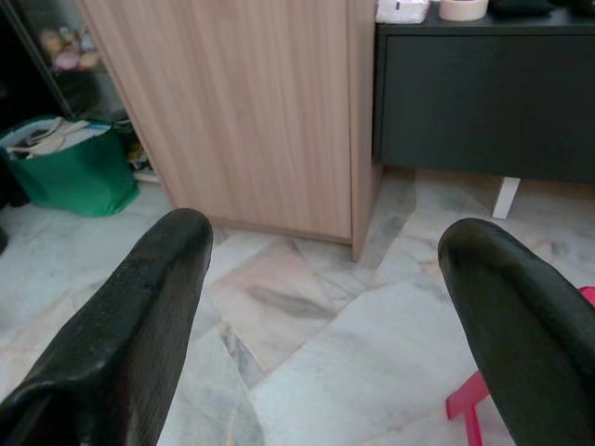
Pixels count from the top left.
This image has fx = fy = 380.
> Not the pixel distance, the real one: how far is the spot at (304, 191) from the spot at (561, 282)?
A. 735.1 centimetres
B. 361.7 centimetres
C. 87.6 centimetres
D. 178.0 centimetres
C.
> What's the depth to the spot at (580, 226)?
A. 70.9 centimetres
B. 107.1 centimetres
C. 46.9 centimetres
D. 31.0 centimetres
B.
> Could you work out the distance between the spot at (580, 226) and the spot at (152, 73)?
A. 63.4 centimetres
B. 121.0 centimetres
B.
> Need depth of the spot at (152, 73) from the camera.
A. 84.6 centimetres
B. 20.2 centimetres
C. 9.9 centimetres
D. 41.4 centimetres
A.
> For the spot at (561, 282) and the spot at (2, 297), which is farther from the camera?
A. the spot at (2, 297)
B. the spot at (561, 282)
A.
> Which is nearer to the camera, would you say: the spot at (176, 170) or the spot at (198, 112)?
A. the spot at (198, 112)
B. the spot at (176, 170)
A.
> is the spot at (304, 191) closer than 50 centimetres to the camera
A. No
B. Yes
A.
